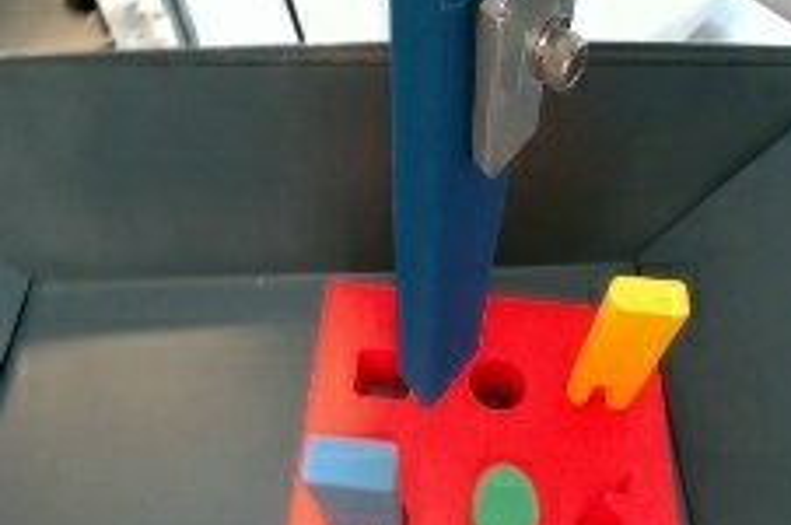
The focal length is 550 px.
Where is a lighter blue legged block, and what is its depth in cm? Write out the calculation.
Pixel: (351, 481)
Opposite edges: (309, 490), (397, 490)
Size in the image = 397 − 309 = 88 px
Physical size ≈ 4.0 cm
Depth = focal length × physical size / size in the image = 550 × 4.0 / 88 = 25.0 cm
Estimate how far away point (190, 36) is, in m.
0.423
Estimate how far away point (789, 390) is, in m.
0.345
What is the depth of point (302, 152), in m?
0.389
